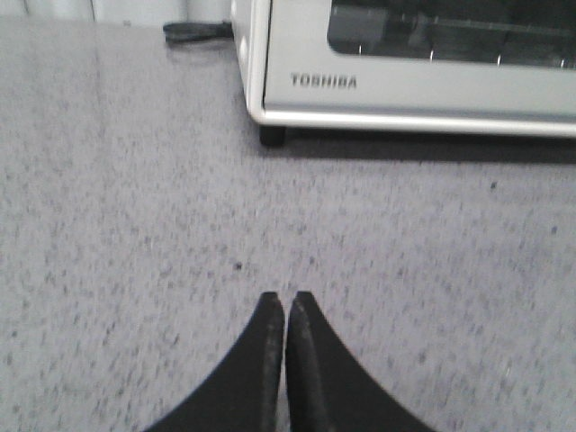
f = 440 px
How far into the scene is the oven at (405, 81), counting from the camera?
0.270 m
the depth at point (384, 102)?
0.274 m
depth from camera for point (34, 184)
0.246 m
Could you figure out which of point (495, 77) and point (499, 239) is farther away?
point (495, 77)
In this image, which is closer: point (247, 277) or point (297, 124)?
point (247, 277)
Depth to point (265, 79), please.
0.265 m
